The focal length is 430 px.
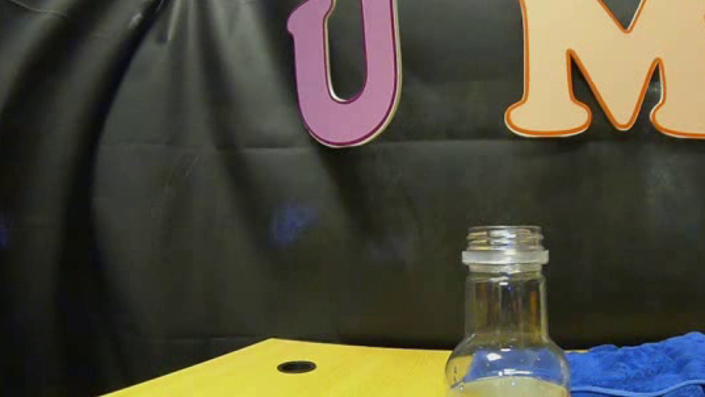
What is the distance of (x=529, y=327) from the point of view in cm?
15.9

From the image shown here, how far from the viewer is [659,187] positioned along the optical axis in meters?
0.451

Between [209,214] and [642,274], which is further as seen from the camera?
[209,214]

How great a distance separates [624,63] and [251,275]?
2.274 feet

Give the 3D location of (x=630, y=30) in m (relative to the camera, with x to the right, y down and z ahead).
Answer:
(0.376, -0.303, 0.477)

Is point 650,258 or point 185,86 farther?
point 185,86

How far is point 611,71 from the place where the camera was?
0.485m

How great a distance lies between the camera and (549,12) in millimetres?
527

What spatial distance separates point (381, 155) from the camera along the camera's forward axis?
0.622m

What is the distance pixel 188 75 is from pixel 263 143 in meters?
0.259

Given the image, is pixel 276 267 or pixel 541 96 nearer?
pixel 541 96

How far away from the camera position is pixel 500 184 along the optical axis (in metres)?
0.547

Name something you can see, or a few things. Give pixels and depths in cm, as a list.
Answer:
- blue towel (666, 377): 27.6 cm

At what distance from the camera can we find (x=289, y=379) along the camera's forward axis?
50.4cm

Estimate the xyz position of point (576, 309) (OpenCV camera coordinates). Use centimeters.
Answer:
(29.8, 17.1, 48.7)

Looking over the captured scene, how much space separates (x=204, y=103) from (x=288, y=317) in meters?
0.468

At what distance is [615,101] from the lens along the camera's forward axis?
18.86 inches

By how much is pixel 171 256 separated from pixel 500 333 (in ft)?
2.251
